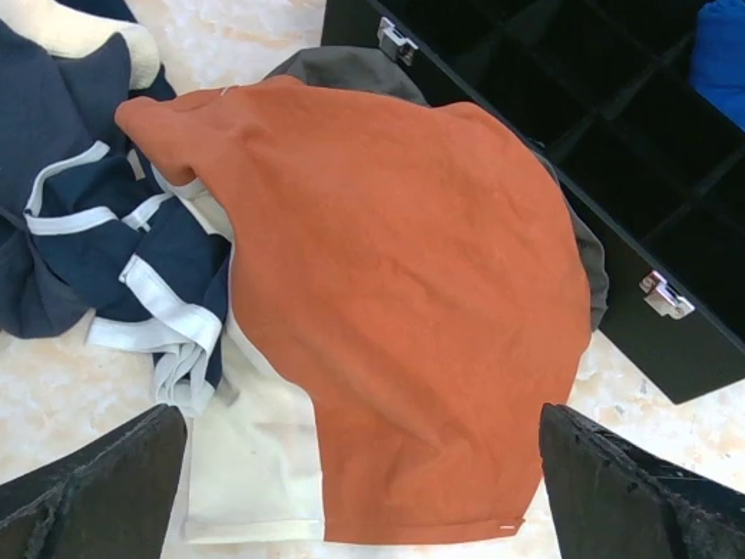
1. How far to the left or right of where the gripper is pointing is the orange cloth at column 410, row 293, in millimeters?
My estimate is 27 mm to the right.
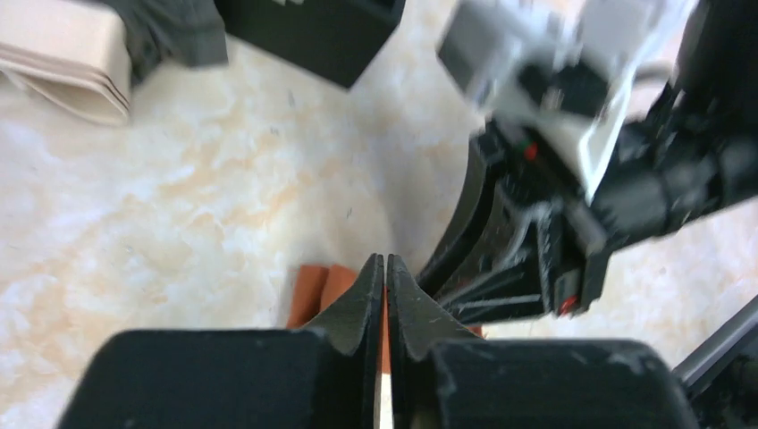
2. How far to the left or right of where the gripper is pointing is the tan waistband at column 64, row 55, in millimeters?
My estimate is 129 mm to the left.
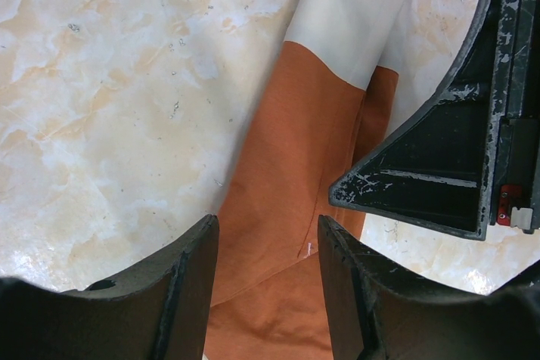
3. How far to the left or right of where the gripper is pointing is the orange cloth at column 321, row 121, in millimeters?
My estimate is 34 mm to the right.
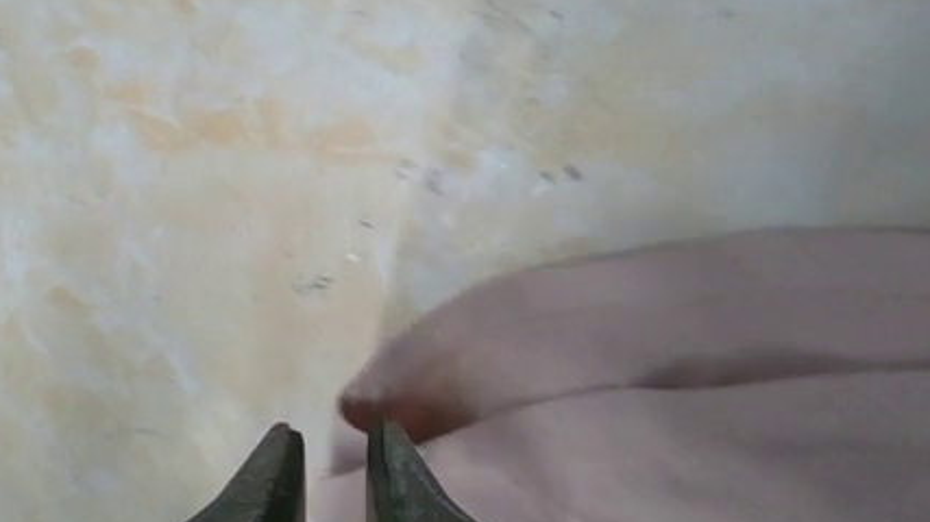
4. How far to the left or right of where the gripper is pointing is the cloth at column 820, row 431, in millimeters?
My estimate is 73 mm to the right.
